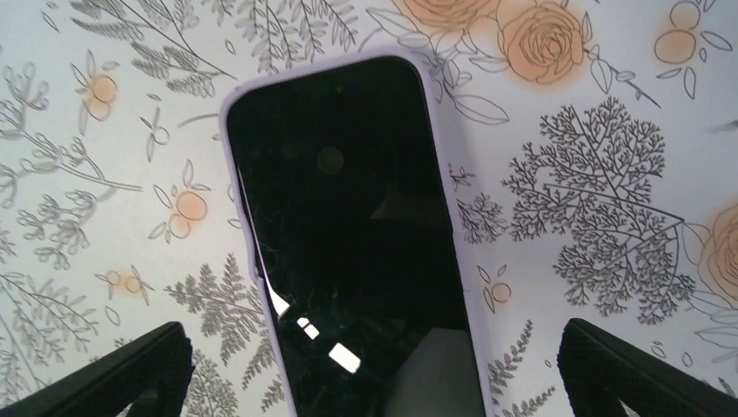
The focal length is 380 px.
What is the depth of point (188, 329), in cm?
15.5
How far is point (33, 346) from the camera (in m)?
0.164
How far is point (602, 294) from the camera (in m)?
0.136
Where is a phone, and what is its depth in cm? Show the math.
Pixel: (329, 128)
Edge pixels: (253, 265), (452, 229)
Span in pixels = sqrt((452 - 253)^2 + (265 - 229)^2) = 202 px
Physical span ≈ 7.3 cm
Distance from the camera = focal length * physical span / span in pixels = 380 * 7.3 / 202 = 13.7 cm
